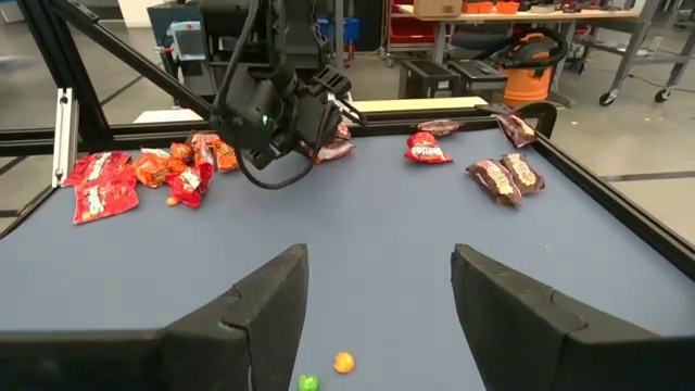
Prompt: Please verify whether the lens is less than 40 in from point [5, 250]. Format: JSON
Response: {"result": true}

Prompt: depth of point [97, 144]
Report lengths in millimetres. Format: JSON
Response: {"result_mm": 571}

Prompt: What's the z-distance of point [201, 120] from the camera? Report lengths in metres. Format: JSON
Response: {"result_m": 0.626}

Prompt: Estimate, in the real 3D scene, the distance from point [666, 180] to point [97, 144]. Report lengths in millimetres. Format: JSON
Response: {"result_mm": 2753}

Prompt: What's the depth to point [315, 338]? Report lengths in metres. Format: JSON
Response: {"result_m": 0.292}

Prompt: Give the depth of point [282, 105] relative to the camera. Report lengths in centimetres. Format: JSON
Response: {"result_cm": 42.0}

